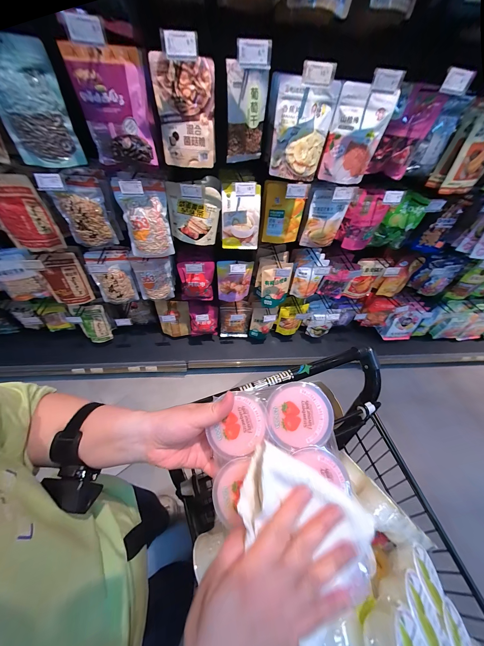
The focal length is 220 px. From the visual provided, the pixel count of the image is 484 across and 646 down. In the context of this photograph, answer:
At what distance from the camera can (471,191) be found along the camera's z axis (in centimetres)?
101.4

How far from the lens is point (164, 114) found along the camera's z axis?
2.051ft

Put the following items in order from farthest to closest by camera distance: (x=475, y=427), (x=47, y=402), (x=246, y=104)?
(x=475, y=427)
(x=246, y=104)
(x=47, y=402)

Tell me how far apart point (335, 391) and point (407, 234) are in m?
1.204

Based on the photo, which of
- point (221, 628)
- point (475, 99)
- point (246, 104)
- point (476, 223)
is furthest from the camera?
point (476, 223)

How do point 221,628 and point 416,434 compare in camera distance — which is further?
point 416,434

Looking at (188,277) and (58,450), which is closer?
(58,450)

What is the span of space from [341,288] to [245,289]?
0.576 metres

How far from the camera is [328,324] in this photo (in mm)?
1522

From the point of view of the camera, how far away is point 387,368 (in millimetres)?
1795

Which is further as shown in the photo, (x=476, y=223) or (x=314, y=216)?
(x=476, y=223)

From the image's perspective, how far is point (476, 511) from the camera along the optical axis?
55.16 inches

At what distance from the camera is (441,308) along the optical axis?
66.53 inches

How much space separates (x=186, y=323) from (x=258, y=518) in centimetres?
133.6

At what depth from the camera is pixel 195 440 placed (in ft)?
0.900

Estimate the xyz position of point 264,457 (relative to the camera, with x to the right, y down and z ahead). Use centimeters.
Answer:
(2.2, 12.9, 21.4)

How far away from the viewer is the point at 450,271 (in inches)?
51.83

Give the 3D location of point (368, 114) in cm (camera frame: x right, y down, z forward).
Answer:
(38.9, -64.2, 68.5)

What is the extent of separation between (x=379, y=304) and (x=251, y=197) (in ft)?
4.086

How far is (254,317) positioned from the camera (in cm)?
145.0

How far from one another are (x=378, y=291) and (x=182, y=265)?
126.3 cm

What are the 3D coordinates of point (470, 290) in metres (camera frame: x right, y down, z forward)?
(1.532, -0.217, 1.488)

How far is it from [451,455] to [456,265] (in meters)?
1.323
